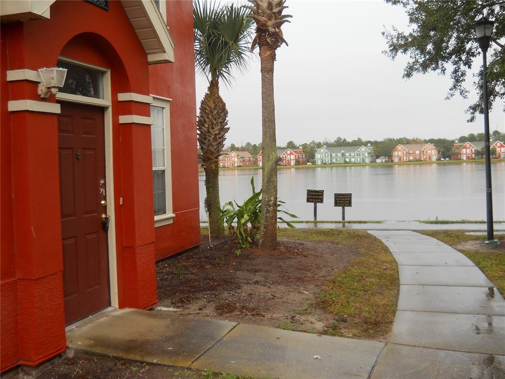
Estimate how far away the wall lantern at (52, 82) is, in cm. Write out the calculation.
Opposite edges: (46, 67), (46, 98)
Actual size: about 28.2 cm
Size in pixels = 98 - 67 = 31 px
Focal length: about 460 px
Distance = focal length * actual size / size in pixels = 460 * 28.2 / 31 = 418.5 cm
